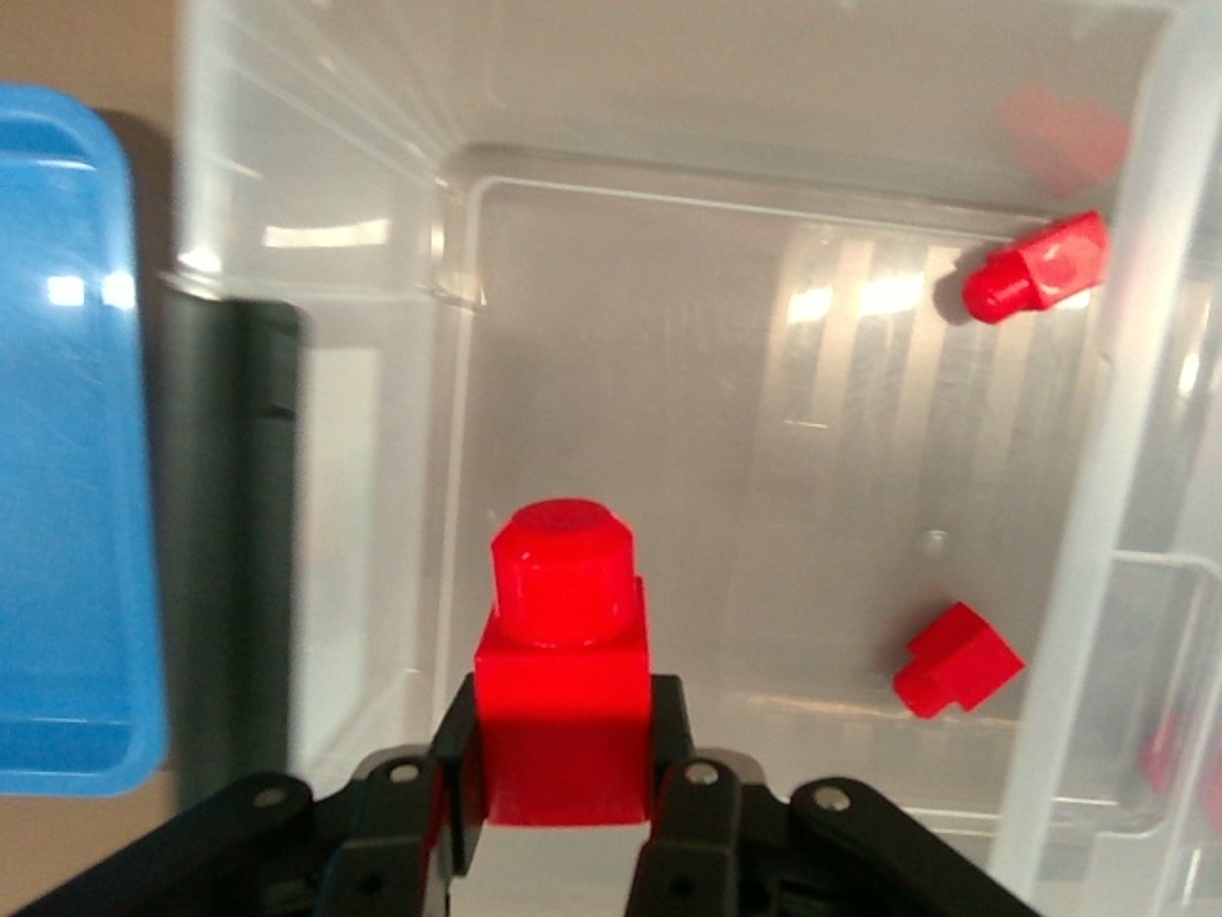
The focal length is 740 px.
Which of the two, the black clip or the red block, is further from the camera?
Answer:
black clip
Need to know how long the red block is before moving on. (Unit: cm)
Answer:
6.1
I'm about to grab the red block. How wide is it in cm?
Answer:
3.2
